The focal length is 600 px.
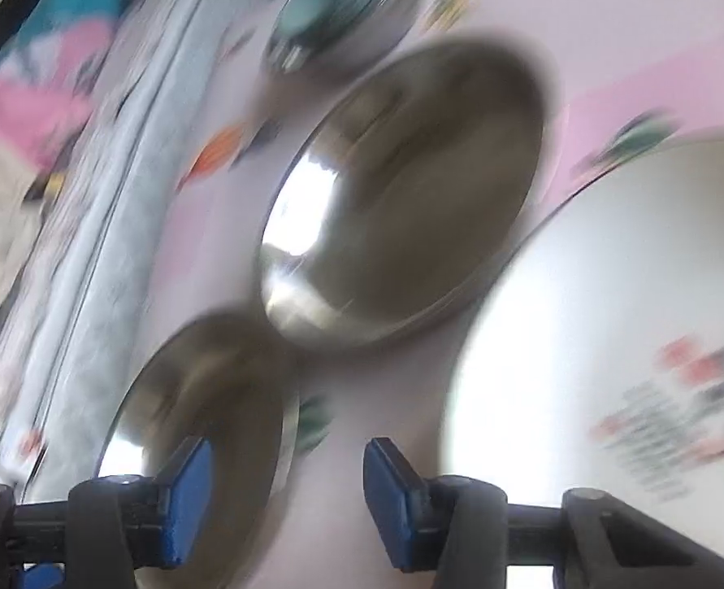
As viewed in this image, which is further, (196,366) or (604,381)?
(196,366)

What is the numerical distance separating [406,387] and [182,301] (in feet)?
0.867

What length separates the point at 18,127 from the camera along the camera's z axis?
3.401 feet

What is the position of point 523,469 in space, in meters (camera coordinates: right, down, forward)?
(0.061, 0.063, 0.214)

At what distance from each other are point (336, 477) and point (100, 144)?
78.9cm

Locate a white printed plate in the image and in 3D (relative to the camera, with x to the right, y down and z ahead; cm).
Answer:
(681, 382), at (11.7, 3.1, 19.8)

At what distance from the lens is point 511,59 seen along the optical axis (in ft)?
0.991

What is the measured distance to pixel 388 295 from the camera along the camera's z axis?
32.8 centimetres

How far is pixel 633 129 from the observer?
0.271 metres

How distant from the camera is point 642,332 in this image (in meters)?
0.218

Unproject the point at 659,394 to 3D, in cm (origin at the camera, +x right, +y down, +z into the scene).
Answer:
(11.0, 3.5, 20.3)

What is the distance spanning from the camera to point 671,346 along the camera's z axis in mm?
207

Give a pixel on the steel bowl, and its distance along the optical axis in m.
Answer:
(404,194), 0.363 m

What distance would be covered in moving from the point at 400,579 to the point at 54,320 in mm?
637

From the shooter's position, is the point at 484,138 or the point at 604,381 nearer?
the point at 604,381

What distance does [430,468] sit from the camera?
0.871ft

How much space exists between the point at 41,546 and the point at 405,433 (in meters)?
0.223

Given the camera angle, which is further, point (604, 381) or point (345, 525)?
point (345, 525)

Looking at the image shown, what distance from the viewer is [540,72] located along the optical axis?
279 mm

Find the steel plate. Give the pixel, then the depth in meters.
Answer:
(208,415), 0.393 meters
